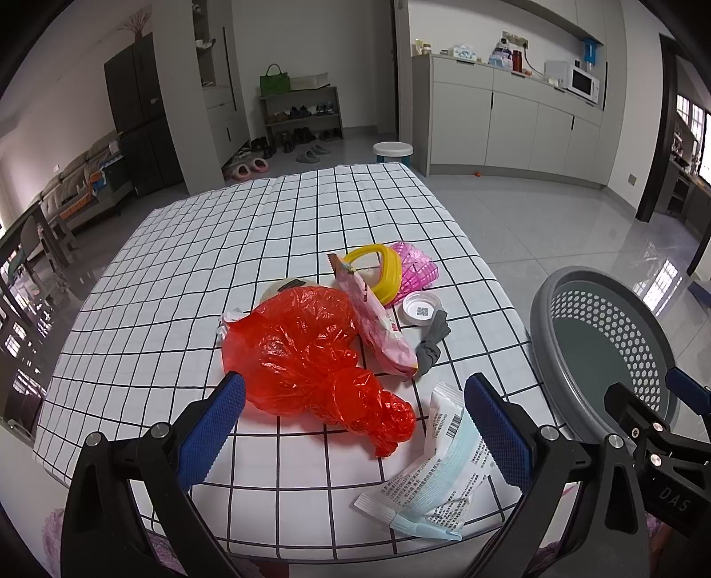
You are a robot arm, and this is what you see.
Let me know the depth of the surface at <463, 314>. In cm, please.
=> 26.9cm
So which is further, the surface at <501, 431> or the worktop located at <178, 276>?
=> the worktop located at <178, 276>
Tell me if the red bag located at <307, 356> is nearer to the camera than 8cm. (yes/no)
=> no
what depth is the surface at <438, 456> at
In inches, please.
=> 5.6in
